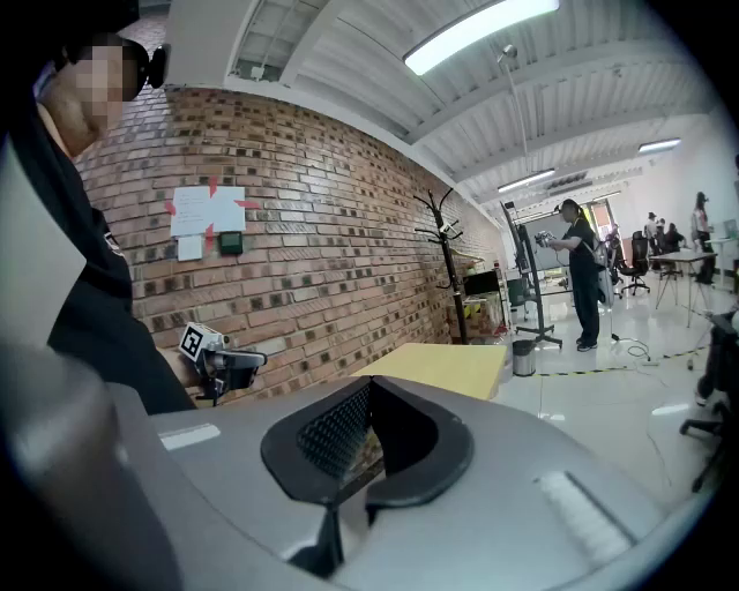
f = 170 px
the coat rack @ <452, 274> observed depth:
112.3 cm
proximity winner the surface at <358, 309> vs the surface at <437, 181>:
the surface at <358, 309>
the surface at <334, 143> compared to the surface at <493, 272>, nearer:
the surface at <334, 143>
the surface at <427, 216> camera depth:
164.0 cm
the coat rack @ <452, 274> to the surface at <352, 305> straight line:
71.1 cm
